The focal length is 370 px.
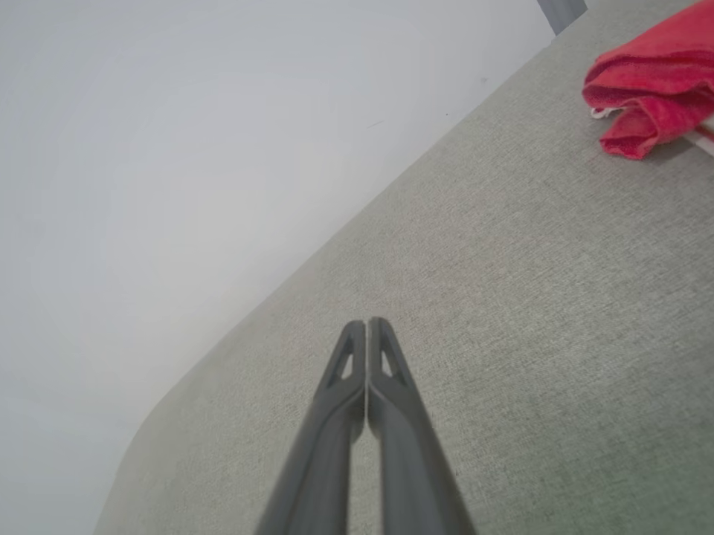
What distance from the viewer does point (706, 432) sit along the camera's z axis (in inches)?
4.58

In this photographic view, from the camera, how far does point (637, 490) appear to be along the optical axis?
4.83 inches

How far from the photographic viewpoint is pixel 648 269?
155mm

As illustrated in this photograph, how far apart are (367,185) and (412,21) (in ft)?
0.795

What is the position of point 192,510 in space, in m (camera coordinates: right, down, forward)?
(-0.145, 0.213, 0.315)

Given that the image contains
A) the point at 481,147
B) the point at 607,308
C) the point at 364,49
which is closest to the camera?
the point at 607,308

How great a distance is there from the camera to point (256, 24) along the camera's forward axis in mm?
480

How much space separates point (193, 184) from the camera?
0.580 metres

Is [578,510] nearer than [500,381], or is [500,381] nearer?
[578,510]

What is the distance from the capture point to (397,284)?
10.76 inches

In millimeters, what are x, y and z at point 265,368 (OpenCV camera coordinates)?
(-88, 98, 353)

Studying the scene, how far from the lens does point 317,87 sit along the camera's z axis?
1.738 ft

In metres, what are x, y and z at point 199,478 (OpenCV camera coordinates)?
(-0.144, 0.194, 0.331)

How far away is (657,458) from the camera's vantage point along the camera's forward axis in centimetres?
12.2

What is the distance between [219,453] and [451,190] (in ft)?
1.011

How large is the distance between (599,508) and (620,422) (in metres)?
0.032

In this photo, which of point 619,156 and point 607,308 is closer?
point 607,308

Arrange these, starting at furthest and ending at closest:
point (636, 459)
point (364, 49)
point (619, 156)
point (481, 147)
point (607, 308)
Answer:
point (364, 49) → point (481, 147) → point (619, 156) → point (607, 308) → point (636, 459)

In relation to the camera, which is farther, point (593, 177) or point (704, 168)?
point (593, 177)

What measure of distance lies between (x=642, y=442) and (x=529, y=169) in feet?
0.566

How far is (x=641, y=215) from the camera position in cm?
16.9

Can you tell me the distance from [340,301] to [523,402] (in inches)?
7.23

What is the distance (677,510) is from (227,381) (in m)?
0.386
